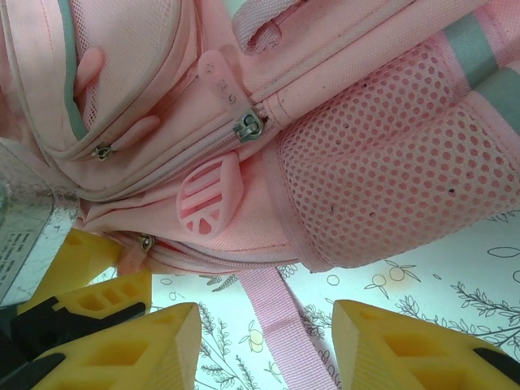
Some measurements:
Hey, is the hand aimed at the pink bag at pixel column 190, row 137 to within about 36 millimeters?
No

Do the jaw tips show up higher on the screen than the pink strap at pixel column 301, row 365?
Yes.

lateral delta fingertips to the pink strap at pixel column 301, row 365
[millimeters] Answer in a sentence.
The TCP must translate sideways to align with the pink strap at pixel column 301, row 365, by 20 millimeters to the right.

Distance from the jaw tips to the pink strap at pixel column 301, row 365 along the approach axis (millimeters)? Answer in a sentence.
The along-axis distance from the fingertips to the pink strap at pixel column 301, row 365 works out to 47 millimeters.

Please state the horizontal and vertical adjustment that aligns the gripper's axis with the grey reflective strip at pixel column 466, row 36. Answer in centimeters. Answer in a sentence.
To line the gripper up with the grey reflective strip at pixel column 466, row 36 in its own frame, it should move 6.3 centimeters to the right and 7.5 centimeters up.

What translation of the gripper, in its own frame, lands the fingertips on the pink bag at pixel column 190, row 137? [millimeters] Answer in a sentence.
The hand-frame displacement from the fingertips to the pink bag at pixel column 190, row 137 is 33 millimeters to the left, 35 millimeters up and 71 millimeters forward.

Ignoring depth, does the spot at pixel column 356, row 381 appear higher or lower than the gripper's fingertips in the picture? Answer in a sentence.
In the picture, the spot at pixel column 356, row 381 appears lower than the gripper's fingertips.

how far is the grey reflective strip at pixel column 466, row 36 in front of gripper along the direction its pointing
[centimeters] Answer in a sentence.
Measured along the approach axis, the fingertips are short of the grey reflective strip at pixel column 466, row 36 by 3.9 centimeters.

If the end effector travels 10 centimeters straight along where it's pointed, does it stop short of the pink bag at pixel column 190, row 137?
No

